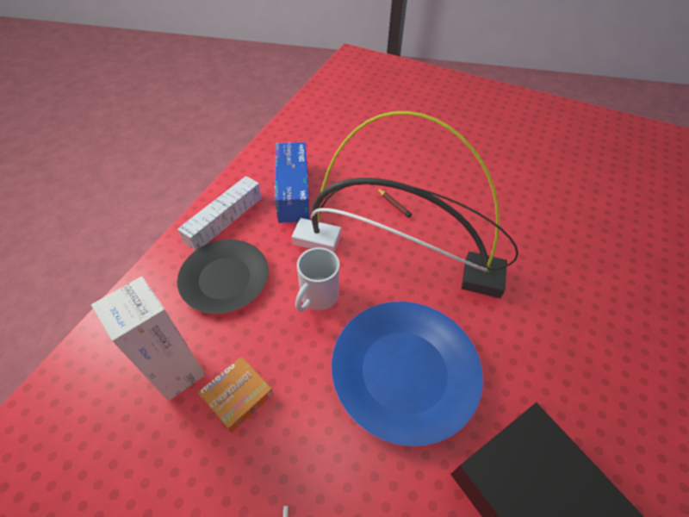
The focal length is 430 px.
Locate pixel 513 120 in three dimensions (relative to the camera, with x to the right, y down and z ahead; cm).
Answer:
(46.4, -37.9, 117.6)

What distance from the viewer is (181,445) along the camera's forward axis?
2.168ft

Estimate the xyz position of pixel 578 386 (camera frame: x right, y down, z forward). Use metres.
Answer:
(0.396, 0.217, 0.726)

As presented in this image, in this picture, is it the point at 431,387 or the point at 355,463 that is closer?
the point at 355,463

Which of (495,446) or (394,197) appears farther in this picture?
(394,197)

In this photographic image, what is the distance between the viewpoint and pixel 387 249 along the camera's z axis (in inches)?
35.34

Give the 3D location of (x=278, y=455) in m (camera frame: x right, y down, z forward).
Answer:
(-0.100, 0.300, 0.654)

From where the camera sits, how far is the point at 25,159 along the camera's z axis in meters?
2.12

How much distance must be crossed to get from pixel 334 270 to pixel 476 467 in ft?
1.29

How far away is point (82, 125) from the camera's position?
2.29 metres

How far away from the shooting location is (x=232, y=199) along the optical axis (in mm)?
913

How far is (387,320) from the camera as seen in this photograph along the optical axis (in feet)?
2.57

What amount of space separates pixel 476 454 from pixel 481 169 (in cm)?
68.7

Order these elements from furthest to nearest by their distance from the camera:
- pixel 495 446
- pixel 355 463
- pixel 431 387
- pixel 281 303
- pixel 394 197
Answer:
1. pixel 394 197
2. pixel 281 303
3. pixel 431 387
4. pixel 355 463
5. pixel 495 446

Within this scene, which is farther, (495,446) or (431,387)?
(431,387)

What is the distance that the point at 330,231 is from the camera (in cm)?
88.9

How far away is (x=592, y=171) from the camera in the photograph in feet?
3.46

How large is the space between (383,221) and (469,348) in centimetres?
34.0

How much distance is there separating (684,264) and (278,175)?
0.87 metres

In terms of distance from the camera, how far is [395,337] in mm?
772

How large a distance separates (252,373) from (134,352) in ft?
0.65

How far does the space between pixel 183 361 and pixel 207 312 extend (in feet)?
0.46

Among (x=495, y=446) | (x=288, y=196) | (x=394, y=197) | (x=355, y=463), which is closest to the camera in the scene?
(x=495, y=446)
